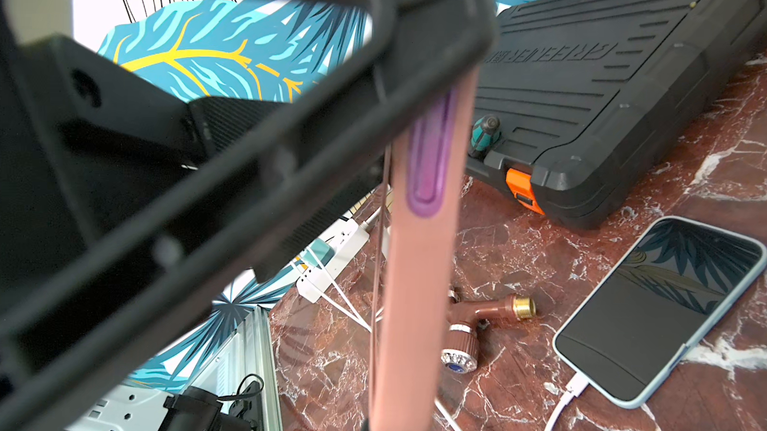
**So which is further, the black tool case at (610, 60) or the phone at (674, 285)?**
The black tool case.

